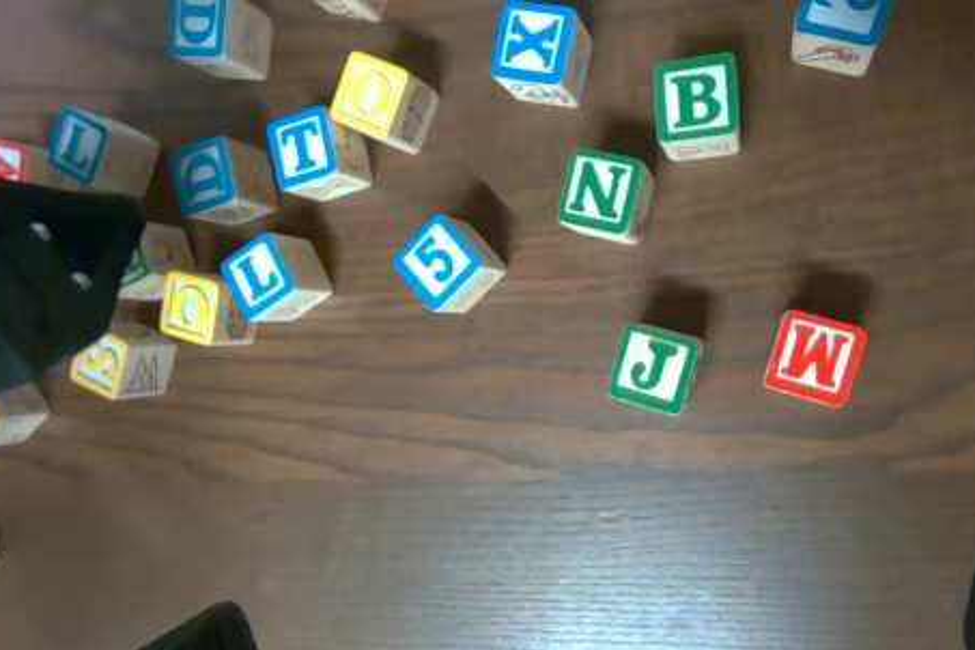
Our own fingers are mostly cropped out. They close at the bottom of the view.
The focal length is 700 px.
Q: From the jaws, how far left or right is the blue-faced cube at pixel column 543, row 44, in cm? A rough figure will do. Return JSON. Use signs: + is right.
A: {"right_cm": -2}
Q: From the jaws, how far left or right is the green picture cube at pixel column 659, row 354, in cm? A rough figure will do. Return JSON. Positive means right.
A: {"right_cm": 3}
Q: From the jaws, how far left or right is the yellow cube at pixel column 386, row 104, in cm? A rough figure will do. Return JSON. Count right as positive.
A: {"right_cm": -9}
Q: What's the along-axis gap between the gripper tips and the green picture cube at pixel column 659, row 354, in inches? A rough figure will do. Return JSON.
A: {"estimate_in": 7}
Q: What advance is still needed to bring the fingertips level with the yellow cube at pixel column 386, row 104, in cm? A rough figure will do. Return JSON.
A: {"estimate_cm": 24}
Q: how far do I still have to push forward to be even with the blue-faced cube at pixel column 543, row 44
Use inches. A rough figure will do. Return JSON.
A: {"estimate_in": 9}
